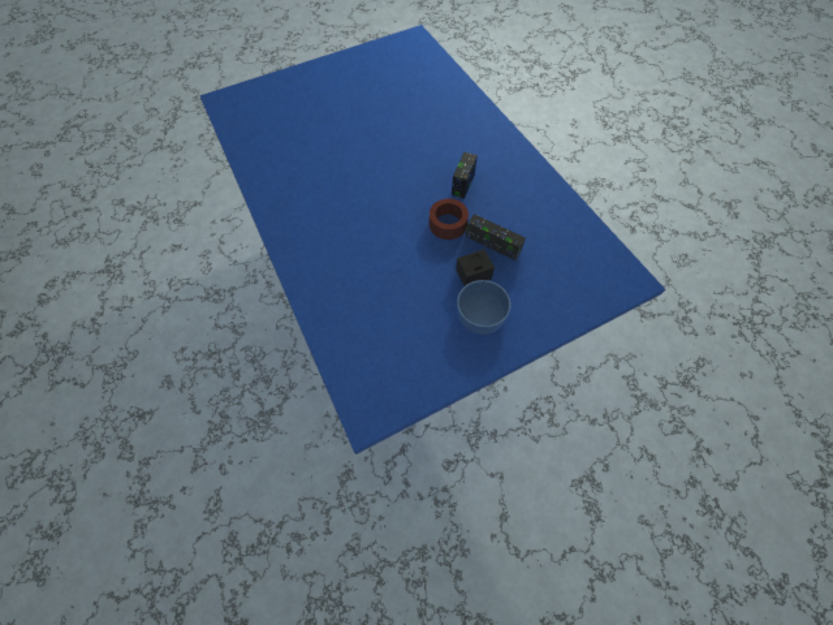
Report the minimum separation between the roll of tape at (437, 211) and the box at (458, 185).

approx. 5 cm

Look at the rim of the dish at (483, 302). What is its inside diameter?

approx. 13 cm

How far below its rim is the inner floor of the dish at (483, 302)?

approx. 5 cm

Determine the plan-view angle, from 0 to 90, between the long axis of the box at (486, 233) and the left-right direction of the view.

approx. 32°

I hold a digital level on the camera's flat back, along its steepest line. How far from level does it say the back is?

approx. 28°

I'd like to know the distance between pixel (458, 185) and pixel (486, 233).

approx. 19 cm

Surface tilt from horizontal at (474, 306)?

approx. 0°

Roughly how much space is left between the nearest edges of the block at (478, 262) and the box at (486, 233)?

approx. 5 cm

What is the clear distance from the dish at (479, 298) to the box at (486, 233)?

approx. 13 cm

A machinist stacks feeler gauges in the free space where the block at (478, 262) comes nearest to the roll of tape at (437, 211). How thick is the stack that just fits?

approx. 10 cm

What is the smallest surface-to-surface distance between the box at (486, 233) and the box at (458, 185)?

approx. 11 cm

